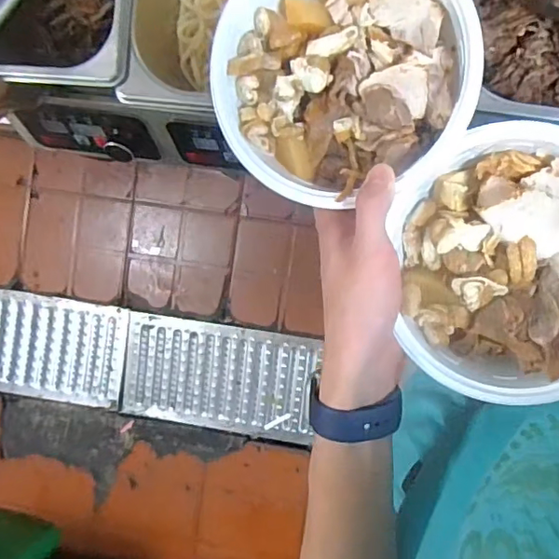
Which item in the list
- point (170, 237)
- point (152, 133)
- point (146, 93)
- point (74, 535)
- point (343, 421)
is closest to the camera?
point (343, 421)

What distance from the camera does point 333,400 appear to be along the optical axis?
0.33 m

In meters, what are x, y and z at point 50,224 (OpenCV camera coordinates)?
(-0.647, -0.169, 1.701)

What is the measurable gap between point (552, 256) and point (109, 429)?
1.65 m

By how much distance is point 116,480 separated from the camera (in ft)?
5.60

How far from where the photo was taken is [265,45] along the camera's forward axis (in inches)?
14.14

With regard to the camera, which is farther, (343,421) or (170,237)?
(170,237)

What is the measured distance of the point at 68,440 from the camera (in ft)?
5.97

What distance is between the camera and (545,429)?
31.2 cm

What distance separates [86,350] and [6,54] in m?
1.33

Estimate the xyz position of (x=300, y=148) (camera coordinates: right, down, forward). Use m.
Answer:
(0.016, -0.087, 0.353)

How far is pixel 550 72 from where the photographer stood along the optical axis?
43.8 cm

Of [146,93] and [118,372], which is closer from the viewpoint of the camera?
[146,93]

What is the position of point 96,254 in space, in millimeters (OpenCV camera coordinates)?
(-512, -81, 1678)

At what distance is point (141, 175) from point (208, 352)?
54.2 cm

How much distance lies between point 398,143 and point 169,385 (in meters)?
1.45

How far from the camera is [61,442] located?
182.5 cm

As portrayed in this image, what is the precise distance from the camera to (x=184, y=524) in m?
1.67

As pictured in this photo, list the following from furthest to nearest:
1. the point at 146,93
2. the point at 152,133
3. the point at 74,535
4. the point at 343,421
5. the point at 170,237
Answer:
the point at 74,535 → the point at 170,237 → the point at 152,133 → the point at 146,93 → the point at 343,421

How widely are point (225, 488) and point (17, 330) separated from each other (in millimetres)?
810

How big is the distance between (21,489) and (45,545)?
0.803 ft

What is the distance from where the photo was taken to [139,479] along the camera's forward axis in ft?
5.54

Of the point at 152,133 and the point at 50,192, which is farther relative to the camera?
the point at 50,192
